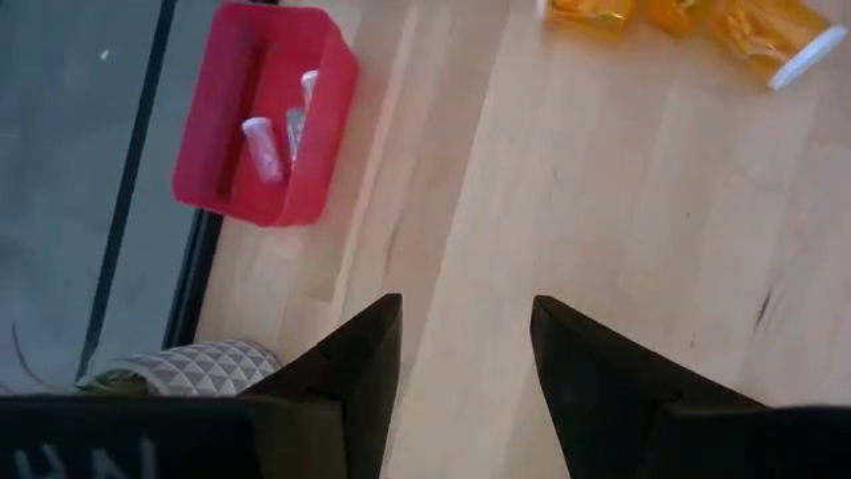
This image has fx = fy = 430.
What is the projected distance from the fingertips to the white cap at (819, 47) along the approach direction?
207 millimeters
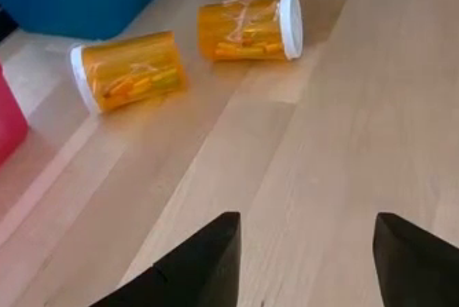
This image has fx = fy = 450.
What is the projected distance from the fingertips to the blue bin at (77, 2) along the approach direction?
276 millimeters
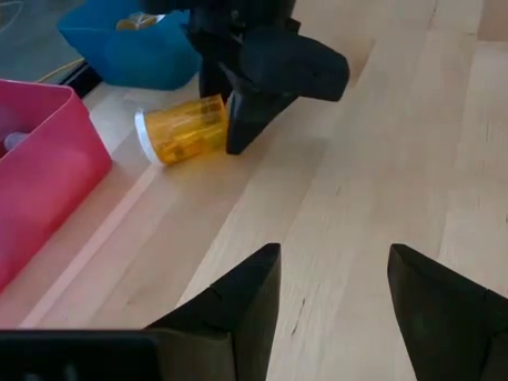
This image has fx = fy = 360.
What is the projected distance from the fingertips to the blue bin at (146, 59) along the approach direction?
277 millimeters
